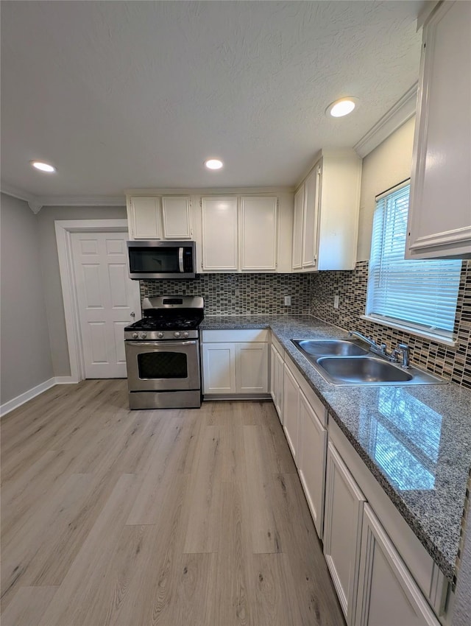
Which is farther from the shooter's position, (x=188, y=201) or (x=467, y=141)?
(x=188, y=201)

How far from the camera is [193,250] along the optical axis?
2656mm

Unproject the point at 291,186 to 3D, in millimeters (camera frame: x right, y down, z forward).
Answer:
(630, -1413, 2670)

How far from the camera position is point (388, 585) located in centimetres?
64

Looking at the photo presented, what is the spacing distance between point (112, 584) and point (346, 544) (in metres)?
1.10

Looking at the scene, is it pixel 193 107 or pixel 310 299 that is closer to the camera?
pixel 193 107

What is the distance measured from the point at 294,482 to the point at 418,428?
116 centimetres

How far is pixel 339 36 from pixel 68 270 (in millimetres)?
3465

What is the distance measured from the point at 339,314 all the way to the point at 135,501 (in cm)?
217

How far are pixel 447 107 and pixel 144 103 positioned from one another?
1.43 meters

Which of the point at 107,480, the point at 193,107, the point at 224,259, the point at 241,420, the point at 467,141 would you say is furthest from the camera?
the point at 224,259

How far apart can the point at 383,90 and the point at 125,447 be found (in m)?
2.99

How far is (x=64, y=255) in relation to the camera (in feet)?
10.2

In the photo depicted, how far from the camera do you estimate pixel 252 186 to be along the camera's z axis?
2.66 meters

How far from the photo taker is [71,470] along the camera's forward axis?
1.79m

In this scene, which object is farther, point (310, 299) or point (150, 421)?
point (310, 299)

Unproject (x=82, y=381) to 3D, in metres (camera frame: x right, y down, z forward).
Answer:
(-2.15, 0.97, 3.35)

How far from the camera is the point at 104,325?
11.0 ft

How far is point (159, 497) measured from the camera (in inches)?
61.3

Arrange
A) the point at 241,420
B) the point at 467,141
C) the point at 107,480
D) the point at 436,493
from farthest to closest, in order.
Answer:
the point at 241,420 → the point at 107,480 → the point at 467,141 → the point at 436,493

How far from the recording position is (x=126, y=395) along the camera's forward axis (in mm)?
2959

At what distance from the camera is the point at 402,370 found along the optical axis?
1.32 meters

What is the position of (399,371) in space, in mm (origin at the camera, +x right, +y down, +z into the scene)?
(916, 326, 1328)
